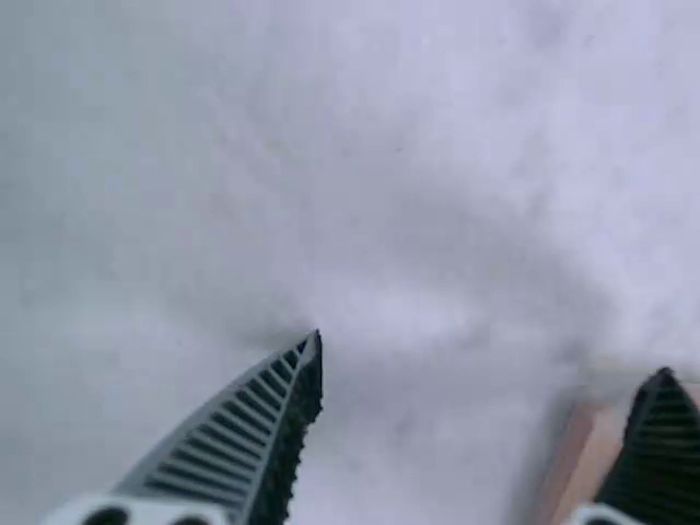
How far is pixel x=221, y=485 located from pixel x=370, y=109 in m? -> 0.074 m
depth check: pixel x=53, y=177 vs pixel x=221, y=485, which is farther -> pixel x=53, y=177
distance from camera to pixel x=648, y=228 in m? -> 0.111 m
Measure how far pixel x=53, y=177 and pixel x=72, y=151 are from each other. In m, please. -> 0.008 m
